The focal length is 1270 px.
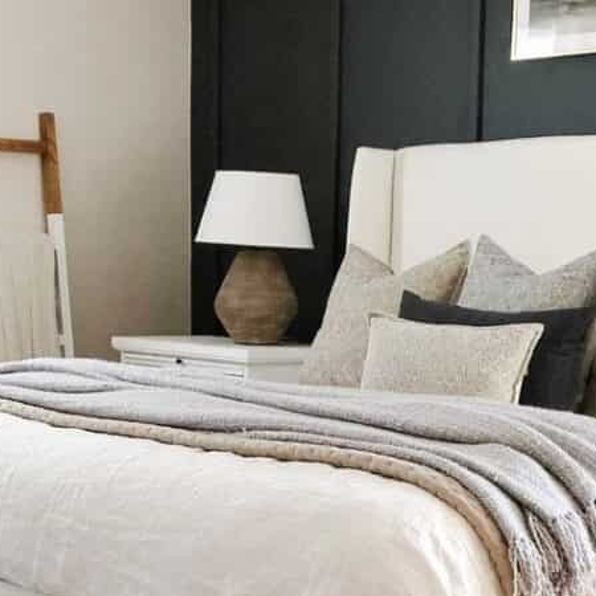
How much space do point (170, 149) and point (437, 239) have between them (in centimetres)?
150

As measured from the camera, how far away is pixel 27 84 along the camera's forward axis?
486cm

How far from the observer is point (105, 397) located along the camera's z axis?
9.18 feet

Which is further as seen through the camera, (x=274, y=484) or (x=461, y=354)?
(x=461, y=354)

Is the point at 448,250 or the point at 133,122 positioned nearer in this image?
the point at 448,250

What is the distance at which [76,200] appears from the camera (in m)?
5.03

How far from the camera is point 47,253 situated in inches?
190

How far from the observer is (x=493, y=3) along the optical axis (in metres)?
4.36

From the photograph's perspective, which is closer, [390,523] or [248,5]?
[390,523]

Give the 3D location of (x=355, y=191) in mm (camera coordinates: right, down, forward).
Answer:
(200, -365, 4429)

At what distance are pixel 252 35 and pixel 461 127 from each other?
1.10 m

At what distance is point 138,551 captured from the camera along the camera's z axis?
220 centimetres

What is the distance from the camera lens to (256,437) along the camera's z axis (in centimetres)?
240

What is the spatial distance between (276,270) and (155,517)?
101 inches

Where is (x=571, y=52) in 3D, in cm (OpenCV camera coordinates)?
(87, -78, 409)

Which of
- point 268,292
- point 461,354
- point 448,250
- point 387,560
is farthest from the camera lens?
point 268,292

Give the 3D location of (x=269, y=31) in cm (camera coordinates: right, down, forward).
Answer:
(-11, -104, 508)

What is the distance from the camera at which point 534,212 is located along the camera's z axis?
4.00 meters

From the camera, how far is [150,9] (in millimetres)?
5221

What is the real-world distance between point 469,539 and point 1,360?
123 inches

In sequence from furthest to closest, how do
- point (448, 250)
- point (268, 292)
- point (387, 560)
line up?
point (268, 292) > point (448, 250) > point (387, 560)

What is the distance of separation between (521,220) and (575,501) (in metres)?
2.01

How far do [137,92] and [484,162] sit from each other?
1.68 meters
